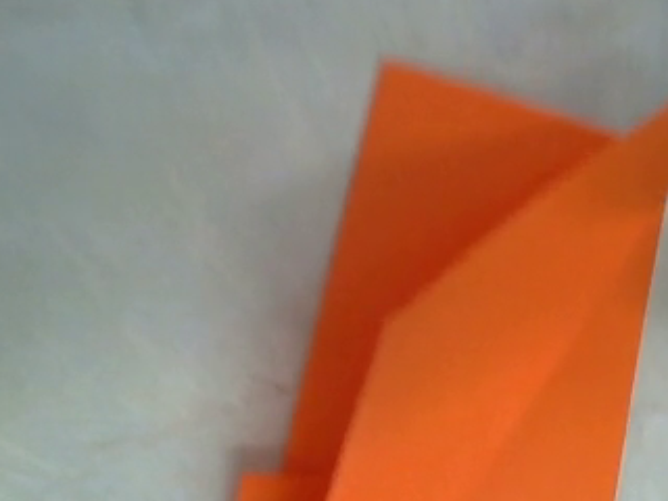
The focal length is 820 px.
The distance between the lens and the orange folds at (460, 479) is 18.5 centimetres.
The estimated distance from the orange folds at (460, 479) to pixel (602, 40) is 12.3 centimetres.
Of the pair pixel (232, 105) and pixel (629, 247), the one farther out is pixel (629, 247).
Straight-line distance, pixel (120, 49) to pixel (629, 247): 13.2 centimetres.
